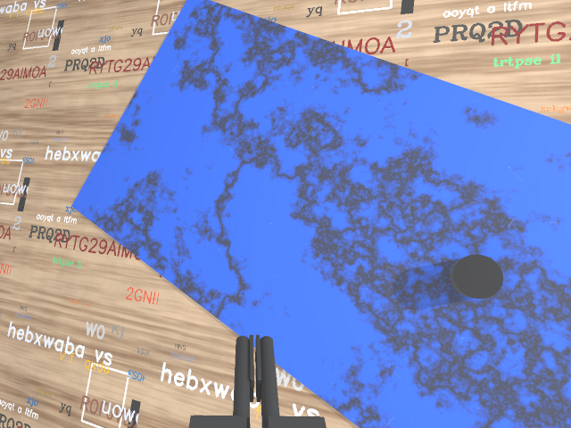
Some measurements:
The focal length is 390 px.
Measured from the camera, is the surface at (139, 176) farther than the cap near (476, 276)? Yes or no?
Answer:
Yes.
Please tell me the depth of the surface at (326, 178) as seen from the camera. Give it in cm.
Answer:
Around 40.3cm.
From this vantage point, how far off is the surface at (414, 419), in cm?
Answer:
Around 34.5cm.
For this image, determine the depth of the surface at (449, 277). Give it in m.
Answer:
Around 0.357m.
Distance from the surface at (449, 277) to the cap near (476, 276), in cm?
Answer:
Around 3.1cm.
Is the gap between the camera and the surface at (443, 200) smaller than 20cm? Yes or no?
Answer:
No.
